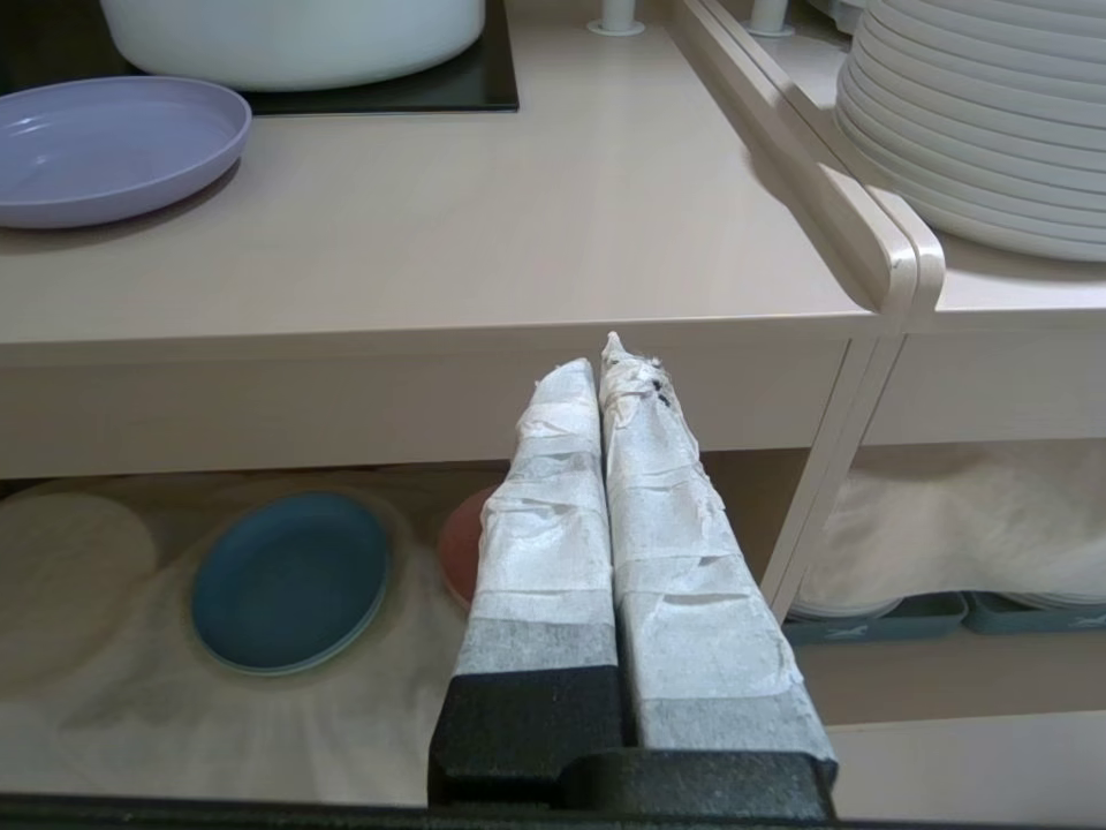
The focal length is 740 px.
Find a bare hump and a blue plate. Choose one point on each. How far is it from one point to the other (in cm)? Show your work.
Bare hump: pixel (16, 594), depth ≈ 71.4 cm
Blue plate: pixel (290, 582), depth ≈ 71.6 cm
Difference in the image plane ≈ 26.9 cm
Depth difference = 71.6 − 71.4 = 0.2 cm
Straight-line distance = √(difference in the image plane² + depth difference²) = √(26.9² + 0.2²) = 26.9 cm
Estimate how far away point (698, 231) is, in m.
0.414
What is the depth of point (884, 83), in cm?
40.7
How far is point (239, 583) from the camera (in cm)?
71.6
